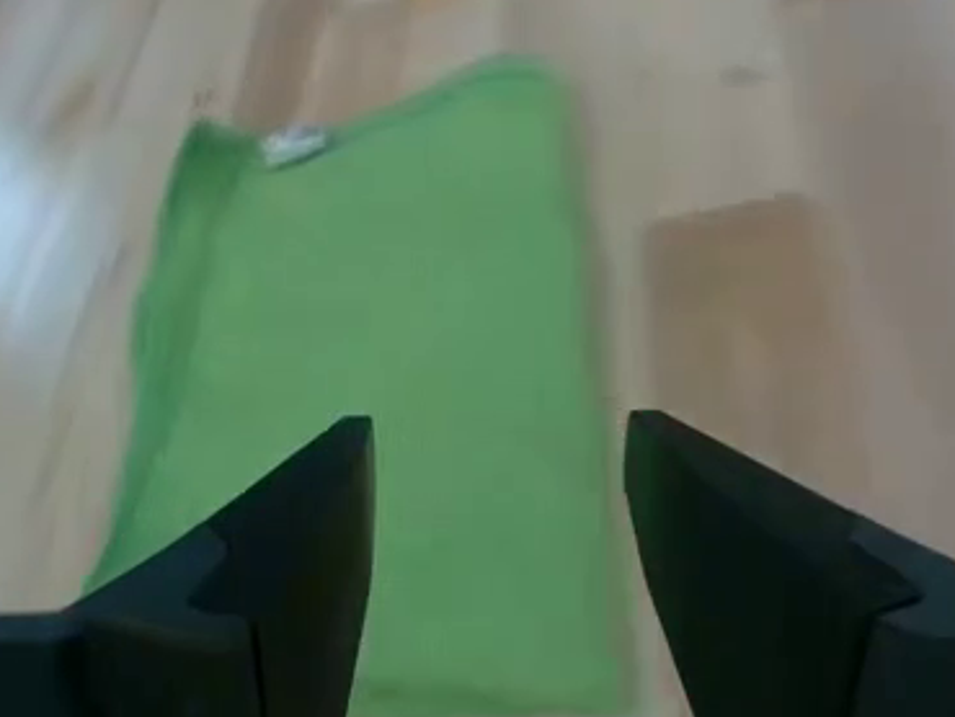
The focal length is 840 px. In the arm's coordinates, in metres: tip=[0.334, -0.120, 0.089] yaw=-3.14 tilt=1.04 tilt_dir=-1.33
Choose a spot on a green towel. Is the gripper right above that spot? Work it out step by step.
Green towel: pixel (367, 279)
Spot straight below the gripper: (637, 646)
Gap right in the picture ≈ -0.069 m
Gap up in the picture ≈ 0.123 m
Picture right, in the arm's axes = (cos(yaw), sin(yaw)) = (cos(-3.14), sin(-3.14)) = (-1.000, -0.002)
Picture up, in the arm's axes = (-sin(yaw), cos(yaw)) = (0.002, -1.000)
Move = gap right × picture right + gap up × picture up = -0.069 × (-1.000, -0.002) + 0.123 × (0.002, -1.000) = (0.069, -0.123) m
New position = tip + move = (0.334, -0.120) + (0.069, -0.123) = (0.403, -0.243) m
Length of the move = √(0.069² + (-0.123)²) = 0.141 m
Lined up (within 0.02 m)? 0.141 ≥ 0.02, so no
